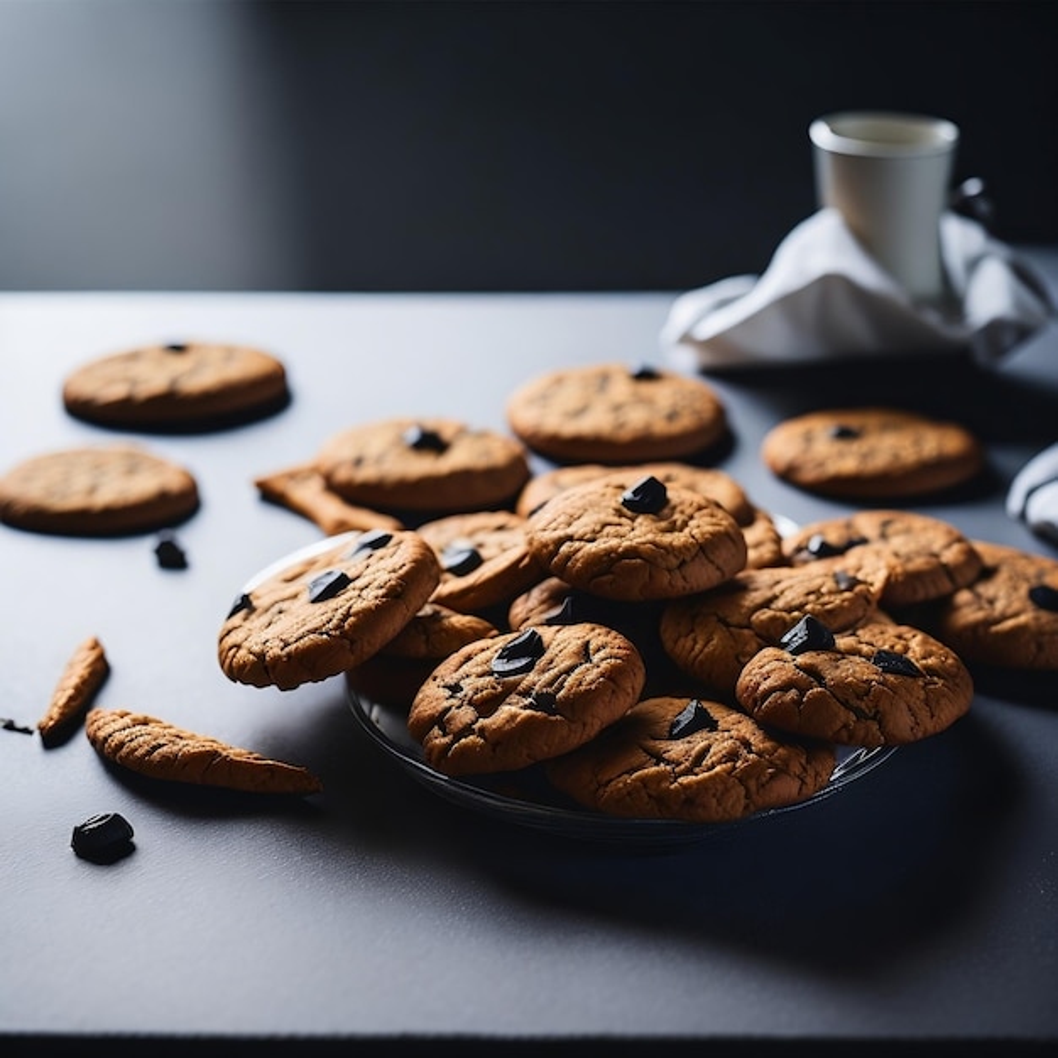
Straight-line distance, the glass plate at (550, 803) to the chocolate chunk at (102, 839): 6.0in.
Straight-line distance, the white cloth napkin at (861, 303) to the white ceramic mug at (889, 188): 2.4in.
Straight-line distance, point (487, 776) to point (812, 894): 4.6in.
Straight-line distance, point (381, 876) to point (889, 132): 24.5in.
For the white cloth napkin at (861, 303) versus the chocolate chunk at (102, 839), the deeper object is the white cloth napkin.
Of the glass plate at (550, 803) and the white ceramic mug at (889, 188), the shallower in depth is the glass plate.
